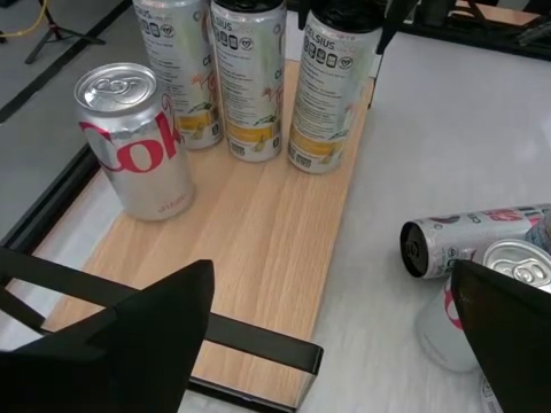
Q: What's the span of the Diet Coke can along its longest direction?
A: Around 0.130 metres, longest side.
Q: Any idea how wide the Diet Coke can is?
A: About 0.061 metres.
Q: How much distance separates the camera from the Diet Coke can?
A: Looks like 0.256 metres.
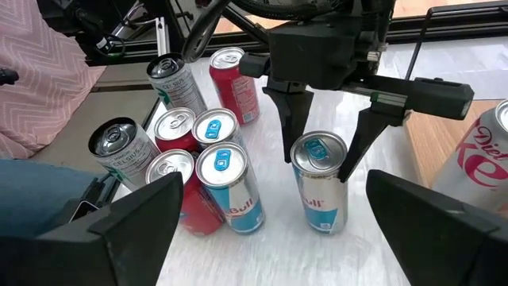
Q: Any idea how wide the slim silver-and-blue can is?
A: About 0.043 metres.
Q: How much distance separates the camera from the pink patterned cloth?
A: Looks like 1.770 metres.
